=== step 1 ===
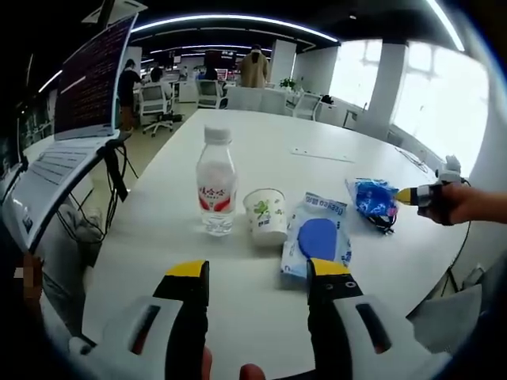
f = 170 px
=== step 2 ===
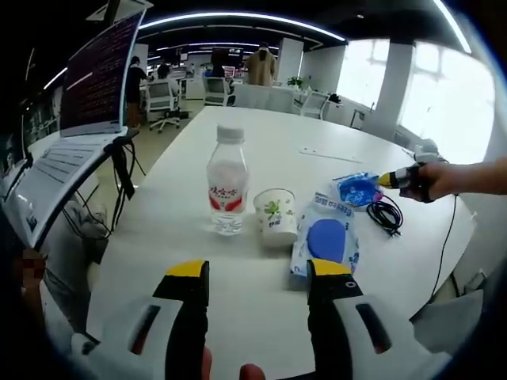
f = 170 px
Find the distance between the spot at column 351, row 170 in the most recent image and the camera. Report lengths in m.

The camera is 0.520m from the spot at column 351, row 170 in the most recent image.

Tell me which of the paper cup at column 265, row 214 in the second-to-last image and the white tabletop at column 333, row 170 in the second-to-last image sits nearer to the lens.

The paper cup sits closer.

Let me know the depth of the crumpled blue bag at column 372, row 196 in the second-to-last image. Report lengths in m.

The camera is 0.298m from the crumpled blue bag at column 372, row 196 in the second-to-last image.

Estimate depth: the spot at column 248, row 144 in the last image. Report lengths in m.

0.543m or so.

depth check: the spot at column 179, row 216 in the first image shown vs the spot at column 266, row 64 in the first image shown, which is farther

The spot at column 266, row 64 in the first image shown is farther.

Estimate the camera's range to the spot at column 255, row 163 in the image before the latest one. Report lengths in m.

Around 0.467m.

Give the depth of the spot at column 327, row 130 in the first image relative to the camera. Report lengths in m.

It's about 0.963m away.

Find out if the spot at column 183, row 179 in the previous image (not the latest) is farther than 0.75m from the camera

no

